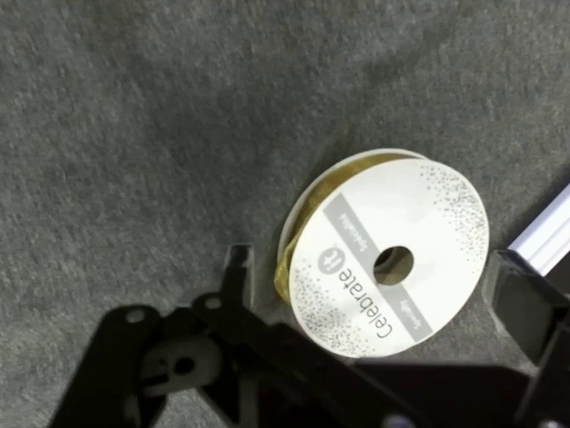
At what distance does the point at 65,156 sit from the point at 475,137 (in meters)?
0.19

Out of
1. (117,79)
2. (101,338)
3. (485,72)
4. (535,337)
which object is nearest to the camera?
(101,338)

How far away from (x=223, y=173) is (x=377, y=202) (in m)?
0.07

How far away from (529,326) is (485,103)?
4.74 inches

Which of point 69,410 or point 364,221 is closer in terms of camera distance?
point 69,410

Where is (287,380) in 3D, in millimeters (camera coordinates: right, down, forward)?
(1, 31, 81)

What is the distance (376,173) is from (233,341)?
0.339 feet

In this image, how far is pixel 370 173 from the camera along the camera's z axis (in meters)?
0.18

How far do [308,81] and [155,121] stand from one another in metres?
0.07

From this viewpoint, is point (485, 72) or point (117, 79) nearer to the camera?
point (117, 79)

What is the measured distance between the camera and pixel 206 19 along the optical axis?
0.582 feet

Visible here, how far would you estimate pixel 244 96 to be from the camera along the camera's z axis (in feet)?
0.62

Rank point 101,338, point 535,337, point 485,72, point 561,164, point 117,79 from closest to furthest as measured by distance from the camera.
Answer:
point 101,338 < point 535,337 < point 117,79 < point 485,72 < point 561,164

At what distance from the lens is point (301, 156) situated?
20.4 centimetres

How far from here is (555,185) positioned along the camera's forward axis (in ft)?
0.77

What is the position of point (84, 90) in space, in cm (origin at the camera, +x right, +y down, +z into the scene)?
(-8.1, -5.0, 17.9)

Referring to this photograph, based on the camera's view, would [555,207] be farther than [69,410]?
Yes

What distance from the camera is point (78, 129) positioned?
183 millimetres

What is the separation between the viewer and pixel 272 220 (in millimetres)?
212

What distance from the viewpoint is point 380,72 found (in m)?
0.20

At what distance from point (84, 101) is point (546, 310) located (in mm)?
183

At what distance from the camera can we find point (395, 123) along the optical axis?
0.21 meters

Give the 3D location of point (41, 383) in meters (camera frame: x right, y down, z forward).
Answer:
(-0.122, 0.085, 0.220)
